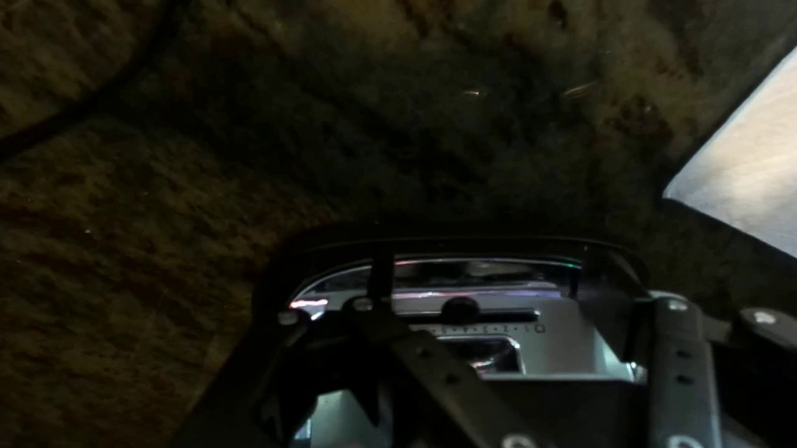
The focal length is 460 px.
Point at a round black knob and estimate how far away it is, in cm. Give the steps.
Pixel: (461, 307)
Edge pixels: (441, 310), (479, 310)
Span in pixels = 479 - 441 = 38 px
Physical span: about 1.5 cm
Depth = focal length * physical span / span in pixels = 460 * 1.5 / 38 = 18.2 cm
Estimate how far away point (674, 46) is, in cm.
15.8
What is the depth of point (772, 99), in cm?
16.6
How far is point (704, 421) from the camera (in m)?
0.074
